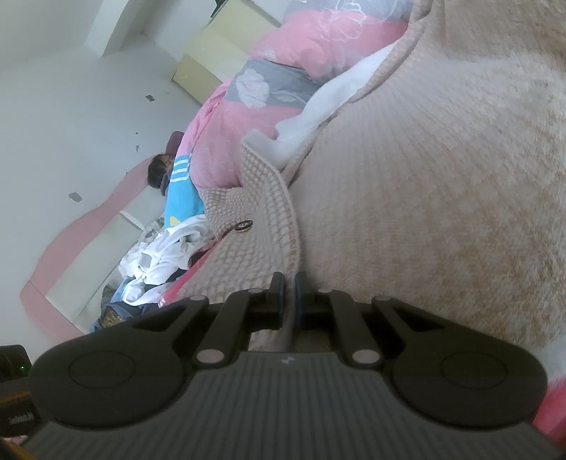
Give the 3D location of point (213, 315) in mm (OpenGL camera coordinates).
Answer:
(-25, -32, -84)

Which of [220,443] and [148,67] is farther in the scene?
[148,67]

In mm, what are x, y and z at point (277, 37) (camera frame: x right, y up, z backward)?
(-23, 403, -478)

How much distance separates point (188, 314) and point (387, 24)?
21.07 inches

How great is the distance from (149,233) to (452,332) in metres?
1.409

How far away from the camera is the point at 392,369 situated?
0.173ft

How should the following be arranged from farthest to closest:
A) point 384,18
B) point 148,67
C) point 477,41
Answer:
point 148,67, point 384,18, point 477,41

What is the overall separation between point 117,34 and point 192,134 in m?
2.534

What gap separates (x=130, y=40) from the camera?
220.9 centimetres

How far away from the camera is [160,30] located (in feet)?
7.684

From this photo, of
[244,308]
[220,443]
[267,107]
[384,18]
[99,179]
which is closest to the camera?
[220,443]

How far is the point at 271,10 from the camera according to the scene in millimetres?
1922

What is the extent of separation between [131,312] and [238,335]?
2.394 feet

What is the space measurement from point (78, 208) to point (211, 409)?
66.17 inches

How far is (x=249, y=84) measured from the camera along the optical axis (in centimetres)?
55.2

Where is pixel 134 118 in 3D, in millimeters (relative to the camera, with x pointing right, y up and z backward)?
(-1276, 866, -1823)

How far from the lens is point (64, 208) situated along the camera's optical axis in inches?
44.56

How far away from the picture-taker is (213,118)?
625 mm

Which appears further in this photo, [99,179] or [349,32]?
[99,179]

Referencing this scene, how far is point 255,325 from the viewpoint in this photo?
91 millimetres

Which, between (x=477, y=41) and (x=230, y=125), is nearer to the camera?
(x=477, y=41)

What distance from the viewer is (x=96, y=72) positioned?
67.54 inches

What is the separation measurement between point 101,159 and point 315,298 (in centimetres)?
193.8
